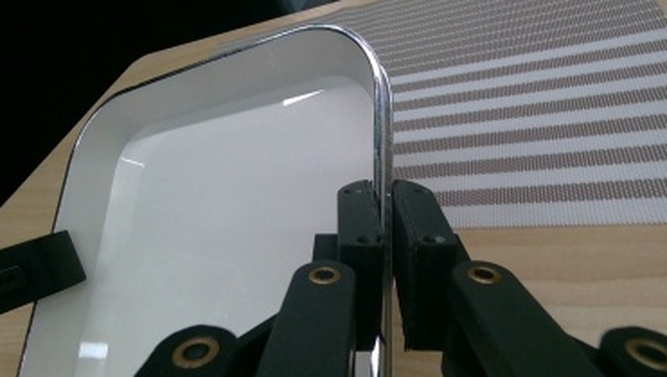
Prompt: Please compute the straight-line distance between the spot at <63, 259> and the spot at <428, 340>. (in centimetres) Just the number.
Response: 15.5

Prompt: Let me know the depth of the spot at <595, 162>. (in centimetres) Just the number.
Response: 20.2

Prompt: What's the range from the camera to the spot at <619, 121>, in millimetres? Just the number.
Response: 212

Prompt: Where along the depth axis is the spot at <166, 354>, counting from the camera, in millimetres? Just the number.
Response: 52

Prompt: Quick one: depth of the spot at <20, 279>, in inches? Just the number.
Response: 5.7

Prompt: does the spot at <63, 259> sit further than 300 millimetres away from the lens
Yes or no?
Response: no

